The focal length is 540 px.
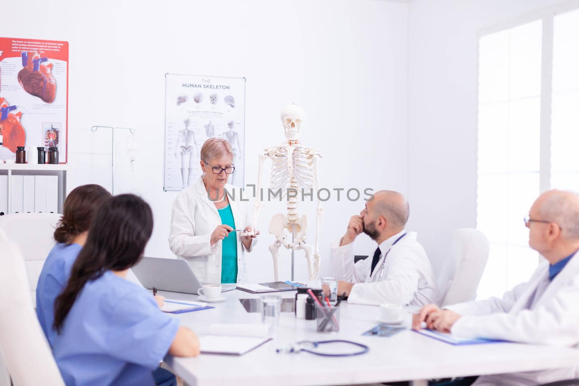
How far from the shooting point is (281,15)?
4914 mm

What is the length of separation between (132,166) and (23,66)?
3.67 ft

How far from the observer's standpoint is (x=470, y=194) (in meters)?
4.48

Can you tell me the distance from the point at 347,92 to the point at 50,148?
104 inches

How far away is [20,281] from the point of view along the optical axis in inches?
57.4

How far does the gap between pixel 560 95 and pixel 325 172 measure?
83.8 inches

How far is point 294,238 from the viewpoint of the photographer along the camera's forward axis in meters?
3.51

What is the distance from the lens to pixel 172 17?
459cm

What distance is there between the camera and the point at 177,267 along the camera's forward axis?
8.25 feet

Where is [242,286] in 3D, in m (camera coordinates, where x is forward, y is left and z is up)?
(2.77, 0.24, -0.48)

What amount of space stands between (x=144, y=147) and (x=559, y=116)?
3.16 metres

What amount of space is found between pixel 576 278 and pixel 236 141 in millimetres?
3461

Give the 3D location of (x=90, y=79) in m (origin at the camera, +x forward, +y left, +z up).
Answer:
(4.39, 1.60, 0.92)

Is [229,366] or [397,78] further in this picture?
[397,78]

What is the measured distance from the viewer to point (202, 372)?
1.41 meters

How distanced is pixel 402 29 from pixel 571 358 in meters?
4.25

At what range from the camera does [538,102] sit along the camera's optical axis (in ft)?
12.5

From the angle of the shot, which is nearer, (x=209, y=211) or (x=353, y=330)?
(x=353, y=330)

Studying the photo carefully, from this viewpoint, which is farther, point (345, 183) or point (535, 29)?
point (345, 183)

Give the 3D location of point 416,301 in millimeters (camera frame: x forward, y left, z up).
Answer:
(2443, -570, -490)

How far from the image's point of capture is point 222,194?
11.1 ft

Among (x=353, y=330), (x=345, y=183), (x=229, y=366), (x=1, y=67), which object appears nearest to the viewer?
(x=229, y=366)

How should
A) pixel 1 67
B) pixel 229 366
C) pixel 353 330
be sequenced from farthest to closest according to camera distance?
pixel 1 67 > pixel 353 330 > pixel 229 366
